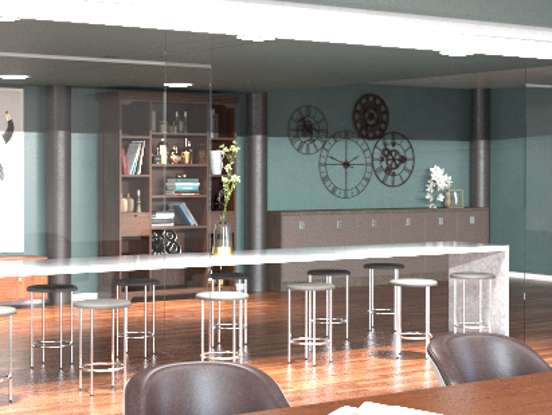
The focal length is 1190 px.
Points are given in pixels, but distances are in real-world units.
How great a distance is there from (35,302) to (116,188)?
0.60 metres

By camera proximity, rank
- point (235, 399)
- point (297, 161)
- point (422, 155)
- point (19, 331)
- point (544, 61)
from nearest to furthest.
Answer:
point (235, 399), point (19, 331), point (544, 61), point (297, 161), point (422, 155)

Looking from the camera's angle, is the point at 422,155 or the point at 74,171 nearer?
the point at 74,171

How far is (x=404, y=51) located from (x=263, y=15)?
249cm

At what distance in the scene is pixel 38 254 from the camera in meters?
4.93

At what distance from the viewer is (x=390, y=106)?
13561mm

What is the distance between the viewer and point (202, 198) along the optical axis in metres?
5.38

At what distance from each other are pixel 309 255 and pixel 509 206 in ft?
21.9

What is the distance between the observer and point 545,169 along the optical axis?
6.64 m

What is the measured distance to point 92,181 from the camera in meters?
5.05

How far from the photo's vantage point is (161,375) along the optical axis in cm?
303

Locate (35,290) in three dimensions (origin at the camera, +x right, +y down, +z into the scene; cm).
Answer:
(-99, 34, 492)

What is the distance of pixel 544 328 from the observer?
6.66 m

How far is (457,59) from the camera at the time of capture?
8340 mm

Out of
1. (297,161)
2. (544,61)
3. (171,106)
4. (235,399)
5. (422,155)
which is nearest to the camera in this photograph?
(235,399)

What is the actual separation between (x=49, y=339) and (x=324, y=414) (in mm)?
2478

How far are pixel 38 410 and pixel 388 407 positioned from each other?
265 cm

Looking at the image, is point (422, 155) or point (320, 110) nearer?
point (320, 110)

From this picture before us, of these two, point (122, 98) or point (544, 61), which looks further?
point (544, 61)

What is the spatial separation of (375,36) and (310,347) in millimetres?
3187

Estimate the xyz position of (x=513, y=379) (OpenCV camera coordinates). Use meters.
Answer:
(0.63, 0.46, 3.18)

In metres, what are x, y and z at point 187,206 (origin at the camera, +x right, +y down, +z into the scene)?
(-0.40, -0.01, 5.33)

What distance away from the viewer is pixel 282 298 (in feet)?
38.1
